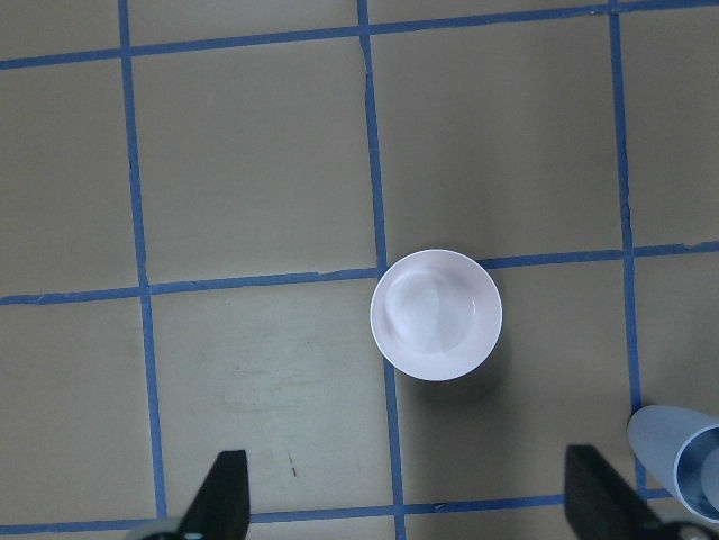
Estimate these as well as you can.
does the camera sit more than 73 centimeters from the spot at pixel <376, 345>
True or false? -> false
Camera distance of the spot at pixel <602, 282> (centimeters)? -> Estimated at 51 centimeters.
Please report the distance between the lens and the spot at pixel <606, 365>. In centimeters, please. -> About 51 centimeters.
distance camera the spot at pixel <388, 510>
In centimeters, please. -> Roughly 52 centimeters.
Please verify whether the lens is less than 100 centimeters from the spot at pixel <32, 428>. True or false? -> true
